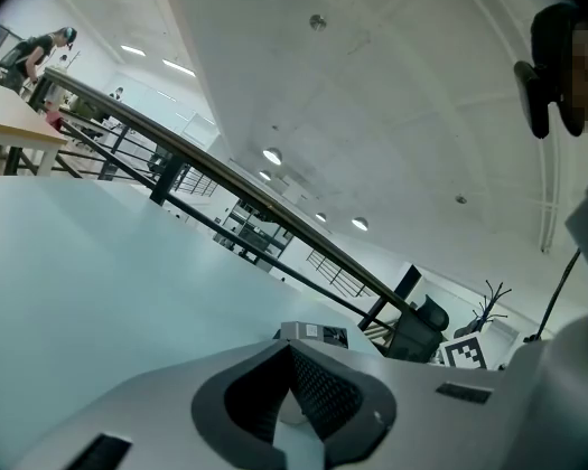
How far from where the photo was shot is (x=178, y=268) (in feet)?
1.049

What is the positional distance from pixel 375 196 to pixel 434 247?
81.33 inches

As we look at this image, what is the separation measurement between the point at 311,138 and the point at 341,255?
406.9 centimetres

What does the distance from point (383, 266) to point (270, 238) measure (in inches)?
202.74

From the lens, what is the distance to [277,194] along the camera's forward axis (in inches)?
276.29

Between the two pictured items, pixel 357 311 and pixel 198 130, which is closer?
pixel 357 311

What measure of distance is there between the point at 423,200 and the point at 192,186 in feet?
21.117

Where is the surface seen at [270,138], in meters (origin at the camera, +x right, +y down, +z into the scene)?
(-0.689, -2.902, 4.691)

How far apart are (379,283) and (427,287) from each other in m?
5.155

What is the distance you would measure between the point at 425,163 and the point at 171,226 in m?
3.952

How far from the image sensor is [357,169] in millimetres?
4067

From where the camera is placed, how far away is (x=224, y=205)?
7016 millimetres

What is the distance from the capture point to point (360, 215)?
5.515 metres

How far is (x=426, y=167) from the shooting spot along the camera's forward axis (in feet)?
9.031

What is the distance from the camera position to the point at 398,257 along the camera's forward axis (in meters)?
4.575

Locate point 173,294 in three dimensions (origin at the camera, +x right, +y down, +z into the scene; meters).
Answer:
(-0.208, 0.099, 0.240)

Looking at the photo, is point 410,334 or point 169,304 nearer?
point 169,304

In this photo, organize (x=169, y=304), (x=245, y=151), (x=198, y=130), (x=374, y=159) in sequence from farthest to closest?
(x=245, y=151) > (x=198, y=130) > (x=374, y=159) > (x=169, y=304)

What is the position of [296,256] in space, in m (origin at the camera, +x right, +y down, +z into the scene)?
(0.106, 1.027, 7.864)

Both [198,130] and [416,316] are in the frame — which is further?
[198,130]

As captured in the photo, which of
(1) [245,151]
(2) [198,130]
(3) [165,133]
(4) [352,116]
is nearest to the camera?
(3) [165,133]

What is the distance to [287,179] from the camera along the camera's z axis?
6541 mm

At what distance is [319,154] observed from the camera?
14.524 ft
